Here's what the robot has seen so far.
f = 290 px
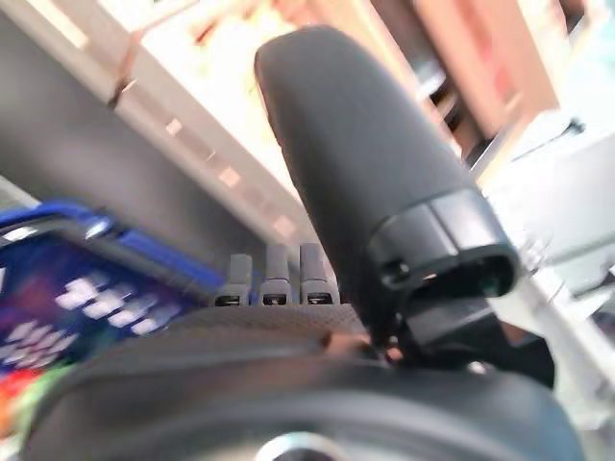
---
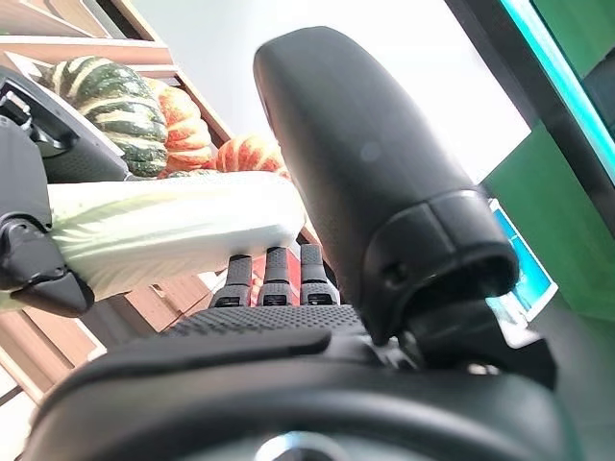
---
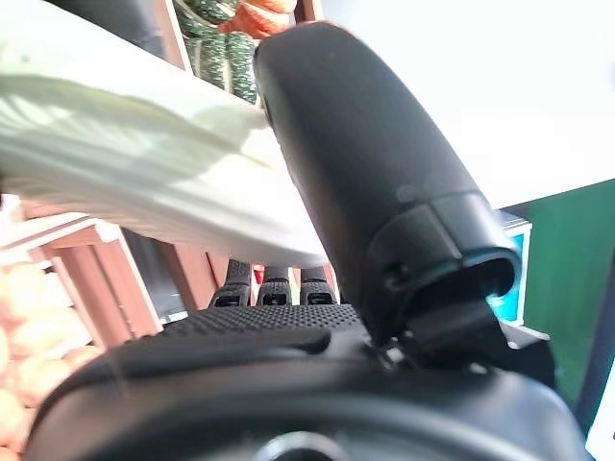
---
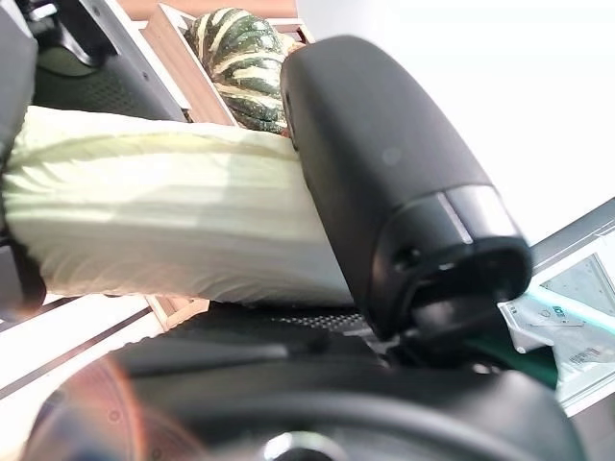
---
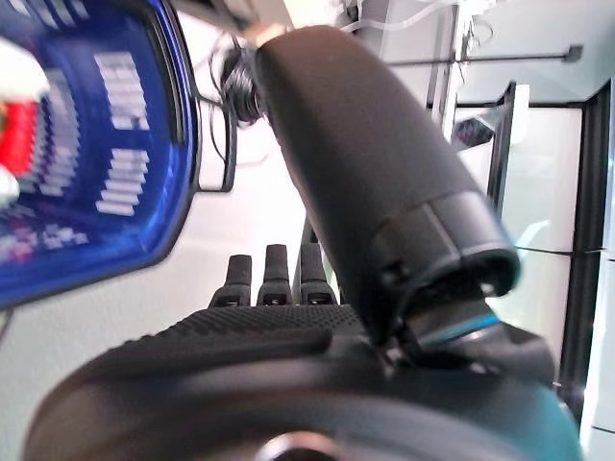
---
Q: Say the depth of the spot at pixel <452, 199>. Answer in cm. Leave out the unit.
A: 5.5
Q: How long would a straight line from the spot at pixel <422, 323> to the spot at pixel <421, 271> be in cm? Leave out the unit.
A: 1.2
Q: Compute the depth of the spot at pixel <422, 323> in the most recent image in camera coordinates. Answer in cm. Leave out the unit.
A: 5.7
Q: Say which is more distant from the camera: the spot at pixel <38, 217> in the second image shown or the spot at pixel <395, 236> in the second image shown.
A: spot at pixel <38, 217> in the second image shown
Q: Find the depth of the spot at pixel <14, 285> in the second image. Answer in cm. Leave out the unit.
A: 13.3
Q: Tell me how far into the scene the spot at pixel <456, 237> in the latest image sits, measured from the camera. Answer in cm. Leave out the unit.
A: 5.2
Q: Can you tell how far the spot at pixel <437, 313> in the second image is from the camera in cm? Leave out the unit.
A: 5.5
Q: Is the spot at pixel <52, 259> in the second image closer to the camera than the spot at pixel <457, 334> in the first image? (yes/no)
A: no
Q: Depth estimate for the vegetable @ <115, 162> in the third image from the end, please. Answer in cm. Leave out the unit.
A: 9.5
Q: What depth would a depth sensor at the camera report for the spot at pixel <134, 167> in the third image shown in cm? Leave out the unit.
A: 9.7
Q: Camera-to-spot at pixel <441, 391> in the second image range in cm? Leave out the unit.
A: 5.1
